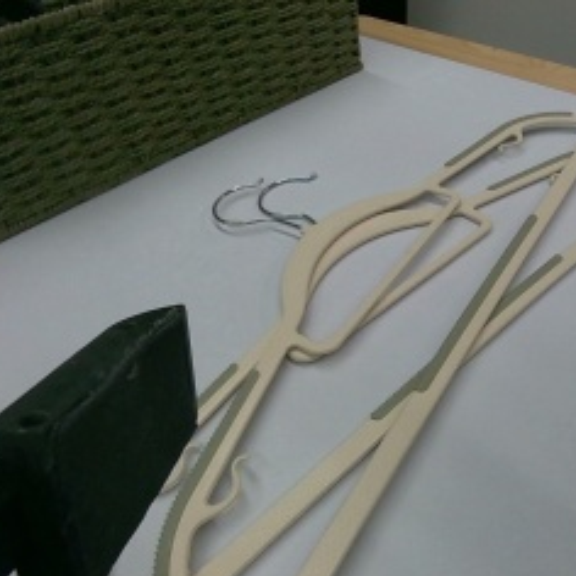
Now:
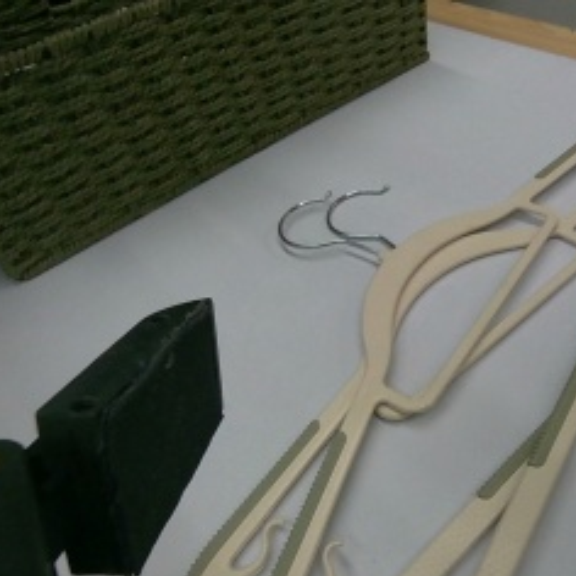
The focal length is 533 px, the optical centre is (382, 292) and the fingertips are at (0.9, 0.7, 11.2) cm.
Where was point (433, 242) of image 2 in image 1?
[350, 219]
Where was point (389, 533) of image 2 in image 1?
[292, 450]
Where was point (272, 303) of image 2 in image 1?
[203, 271]
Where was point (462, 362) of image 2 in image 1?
[366, 314]
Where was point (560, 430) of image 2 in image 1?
[442, 366]
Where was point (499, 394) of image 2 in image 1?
[397, 340]
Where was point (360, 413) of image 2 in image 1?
[273, 356]
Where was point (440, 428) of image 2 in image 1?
[345, 367]
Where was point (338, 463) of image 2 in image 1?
[250, 395]
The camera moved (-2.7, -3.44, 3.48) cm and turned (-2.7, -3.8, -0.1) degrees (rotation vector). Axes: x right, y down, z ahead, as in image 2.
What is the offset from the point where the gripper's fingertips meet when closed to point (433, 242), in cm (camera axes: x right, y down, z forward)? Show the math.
Match in image 1: (350, 219)
Lens distortion: small
Without the rotation = (350, 219) rotated by (2.7, 3.8, 0.1) degrees = (385, 193)
Shift in y = 193 - 242 = -49 px
Pixels from centre = 193 - 292 = -99 px
Depth = (focal length * move down - pixels from centre * move ahead) / shift = (533 * (-3.44) - (-99) * 3.48) / (-49) = (-1833.52 - (-344.52)) / (-49) = -1489 / (-49) = 30.4 cm
Right of the camera = (x - centre x) * depth / focal length = (433 - 382) * 30.4 / 533 = 2.9 cm
Down from the camera = (y - centre y) * depth / focal length = (242 - 292) * 30.4 / 533 = -2.9 cm
Offset = (right, down, depth) - fingertips = (2.9, -2.9, 30.4) - (0.9, 0.7, 11.2) = (2.0, -3.6, 19.2) cm
Would the fingertips close on that exact spot? no
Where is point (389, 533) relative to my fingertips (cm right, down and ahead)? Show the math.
Match in image 1: (292, 450)
Lens distortion: small
Without the rotation = (292, 450) rotated by (2.7, 3.8, 0.1) degrees = (329, 422)
Shift in y = 422 - 533 = -111 px
Pixels from centre = 422 - 292 = 130 px
Depth = (focal length * move down - pixels from centre * move ahead) / shift = (533 * (-3.44) - 130 * 3.48) / (-111) = (-1833.52 - 452.4) / (-111) = -2285.92 / (-111) = 20.6 cm
Right of the camera = (x - centre x) * depth / focal length = (389 - 382) * 20.6 / 533 = 0.3 cm
Down from the camera = (y - centre y) * depth / focal length = (533 - 292) * 20.6 / 533 = 9.3 cm
Offset = (right, down, depth) - fingertips = (0.3, 9.3, 20.6) - (0.9, 0.7, 11.2) = (-0.6, 8.6, 9.4) cm
Would the fingertips close on that exact spot? no
